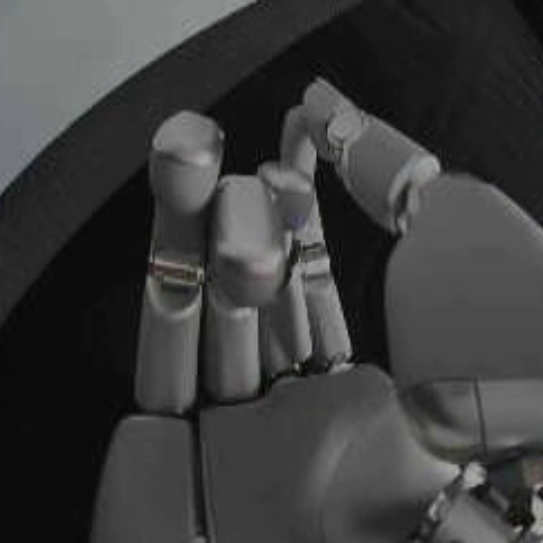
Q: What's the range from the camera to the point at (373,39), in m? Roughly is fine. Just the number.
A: 0.85
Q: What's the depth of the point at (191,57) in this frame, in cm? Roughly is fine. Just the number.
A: 24
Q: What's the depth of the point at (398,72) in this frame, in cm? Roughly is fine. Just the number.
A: 88
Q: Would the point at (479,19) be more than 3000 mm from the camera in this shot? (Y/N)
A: N
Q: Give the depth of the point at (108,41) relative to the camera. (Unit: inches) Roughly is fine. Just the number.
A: 6
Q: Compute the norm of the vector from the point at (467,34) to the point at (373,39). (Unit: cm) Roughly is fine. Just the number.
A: 66
